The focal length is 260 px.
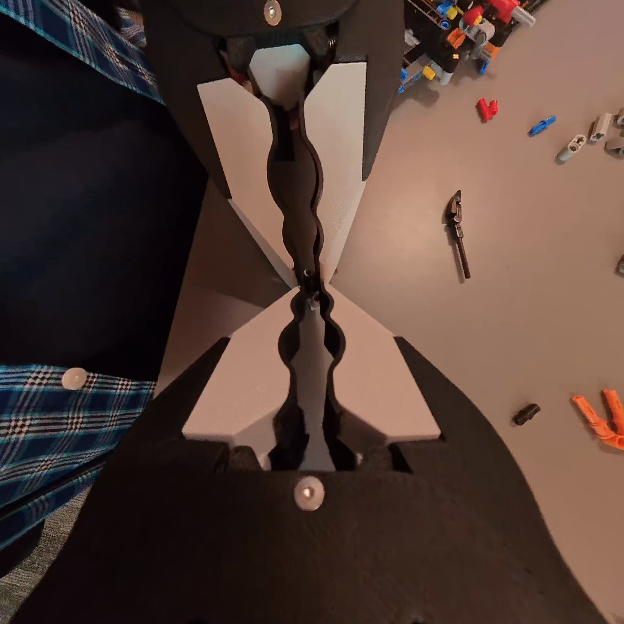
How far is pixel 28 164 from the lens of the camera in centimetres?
10.5

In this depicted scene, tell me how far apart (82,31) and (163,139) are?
0.05 metres

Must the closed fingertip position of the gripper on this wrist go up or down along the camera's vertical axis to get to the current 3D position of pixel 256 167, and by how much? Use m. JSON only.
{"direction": "up", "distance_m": 0.048}

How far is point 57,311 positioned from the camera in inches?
4.67

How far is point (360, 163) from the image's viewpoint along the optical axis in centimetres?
11.6

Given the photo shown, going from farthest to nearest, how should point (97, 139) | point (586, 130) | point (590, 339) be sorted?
point (586, 130)
point (590, 339)
point (97, 139)

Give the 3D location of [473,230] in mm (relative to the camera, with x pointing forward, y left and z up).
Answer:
(175, -108, 54)

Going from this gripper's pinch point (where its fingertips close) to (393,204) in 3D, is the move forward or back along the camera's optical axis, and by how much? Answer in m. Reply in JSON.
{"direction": "forward", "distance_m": 0.028}

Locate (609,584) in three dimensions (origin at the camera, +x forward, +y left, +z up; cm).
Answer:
(14.1, -16.1, -14.7)

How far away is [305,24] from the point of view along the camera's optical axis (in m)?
0.09

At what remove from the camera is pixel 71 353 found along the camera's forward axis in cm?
12.7

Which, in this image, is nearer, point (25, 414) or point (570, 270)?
point (25, 414)

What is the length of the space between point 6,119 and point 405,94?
22.4cm

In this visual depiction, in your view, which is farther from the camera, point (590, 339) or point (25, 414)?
point (590, 339)

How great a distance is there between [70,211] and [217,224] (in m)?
0.08

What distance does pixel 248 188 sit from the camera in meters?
0.12

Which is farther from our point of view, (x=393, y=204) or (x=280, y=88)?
(x=393, y=204)

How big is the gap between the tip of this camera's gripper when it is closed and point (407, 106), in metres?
0.16

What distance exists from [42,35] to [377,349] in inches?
6.98

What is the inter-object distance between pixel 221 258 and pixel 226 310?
3.7 cm

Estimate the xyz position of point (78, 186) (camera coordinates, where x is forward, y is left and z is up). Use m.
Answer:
(0.121, 0.108, 0.058)

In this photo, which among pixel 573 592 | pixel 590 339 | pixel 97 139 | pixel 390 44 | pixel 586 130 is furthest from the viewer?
pixel 586 130

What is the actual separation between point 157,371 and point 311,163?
18.1cm

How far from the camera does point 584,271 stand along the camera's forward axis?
6.63 inches

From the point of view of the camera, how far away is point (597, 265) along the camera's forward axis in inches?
6.64

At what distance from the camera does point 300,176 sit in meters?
0.18

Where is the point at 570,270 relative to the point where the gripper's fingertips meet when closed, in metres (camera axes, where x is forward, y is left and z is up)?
(0.017, -0.166, 0.012)
